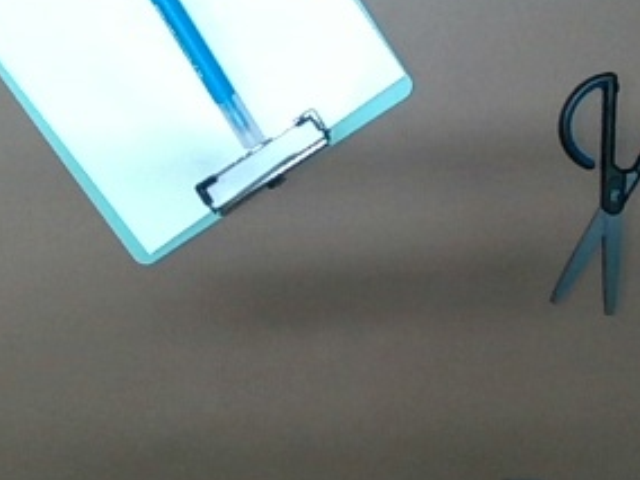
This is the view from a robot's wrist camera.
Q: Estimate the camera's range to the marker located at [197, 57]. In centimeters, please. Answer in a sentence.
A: From the lens, the marker located at [197, 57] is about 54.5 centimeters away.
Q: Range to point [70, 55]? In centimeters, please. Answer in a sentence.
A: The camera is separated from point [70, 55] by 55.9 centimeters.
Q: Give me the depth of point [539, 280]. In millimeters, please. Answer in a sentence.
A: In camera coordinates, point [539, 280] has a depth of 600 millimeters.
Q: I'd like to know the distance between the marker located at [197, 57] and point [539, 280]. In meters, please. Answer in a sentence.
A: The vector from the marker located at [197, 57] to point [539, 280] has a length of 0.274 meters.
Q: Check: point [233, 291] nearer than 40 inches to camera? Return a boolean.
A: true
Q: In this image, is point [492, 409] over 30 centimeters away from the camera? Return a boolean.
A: true
